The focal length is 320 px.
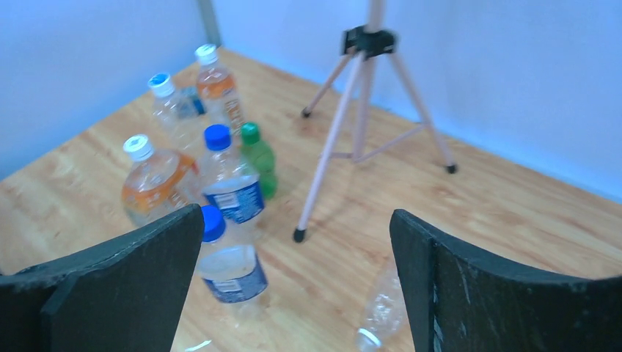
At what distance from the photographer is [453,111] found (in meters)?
0.66

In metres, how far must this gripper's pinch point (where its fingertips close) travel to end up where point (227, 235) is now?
0.18

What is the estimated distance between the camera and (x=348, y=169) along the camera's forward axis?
62.3 cm

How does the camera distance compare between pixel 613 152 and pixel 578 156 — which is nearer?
pixel 613 152

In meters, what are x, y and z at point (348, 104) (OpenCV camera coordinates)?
(0.055, -0.095, 0.431)

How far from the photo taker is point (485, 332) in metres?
0.07

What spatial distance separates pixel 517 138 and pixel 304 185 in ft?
1.41

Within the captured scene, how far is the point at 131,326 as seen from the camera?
0.09 meters

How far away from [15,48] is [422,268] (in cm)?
79.8

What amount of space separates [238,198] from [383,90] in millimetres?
456

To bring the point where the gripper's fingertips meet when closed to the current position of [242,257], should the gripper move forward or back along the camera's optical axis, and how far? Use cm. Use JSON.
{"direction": "forward", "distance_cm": 18.3}

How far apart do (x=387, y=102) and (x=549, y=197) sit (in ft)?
1.22

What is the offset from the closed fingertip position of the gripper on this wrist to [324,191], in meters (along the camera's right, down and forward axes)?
(0.037, 0.015, 0.440)

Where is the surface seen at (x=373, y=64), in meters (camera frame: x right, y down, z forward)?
(0.091, -0.151, 0.435)

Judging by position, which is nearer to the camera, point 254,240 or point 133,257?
point 133,257

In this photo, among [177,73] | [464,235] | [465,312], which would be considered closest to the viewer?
[465,312]

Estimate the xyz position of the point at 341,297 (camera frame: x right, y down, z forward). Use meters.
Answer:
(0.050, 0.182, 0.465)

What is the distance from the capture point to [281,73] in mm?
839

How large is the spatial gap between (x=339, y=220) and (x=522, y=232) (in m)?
0.31

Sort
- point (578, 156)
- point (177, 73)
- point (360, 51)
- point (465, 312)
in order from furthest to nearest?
point (177, 73) > point (578, 156) > point (360, 51) > point (465, 312)

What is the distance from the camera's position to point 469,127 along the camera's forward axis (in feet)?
2.16

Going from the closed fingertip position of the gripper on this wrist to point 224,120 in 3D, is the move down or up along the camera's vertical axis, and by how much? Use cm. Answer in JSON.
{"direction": "up", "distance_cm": 11.6}

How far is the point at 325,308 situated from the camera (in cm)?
45.6

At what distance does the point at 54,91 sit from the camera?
0.66 m

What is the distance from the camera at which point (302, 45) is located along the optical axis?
77.5cm

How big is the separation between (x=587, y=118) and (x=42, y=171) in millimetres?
1023
